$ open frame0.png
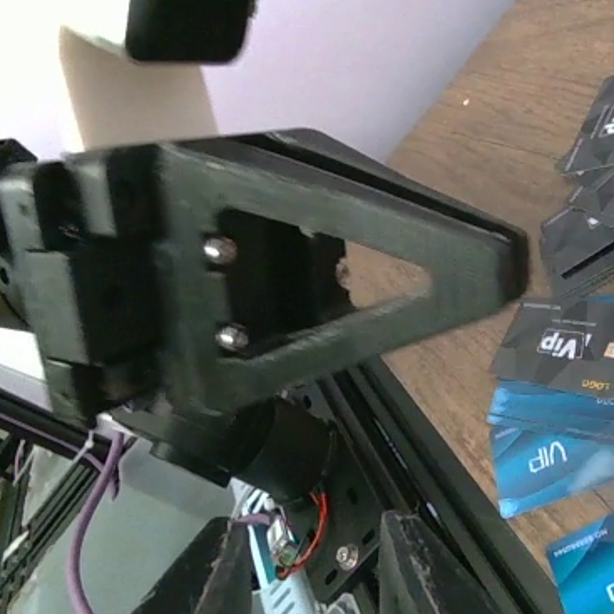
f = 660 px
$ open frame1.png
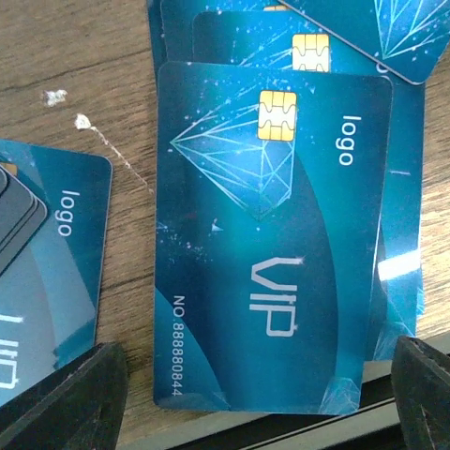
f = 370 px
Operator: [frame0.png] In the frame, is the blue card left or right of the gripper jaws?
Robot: right
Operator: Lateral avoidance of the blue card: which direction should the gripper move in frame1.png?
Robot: right
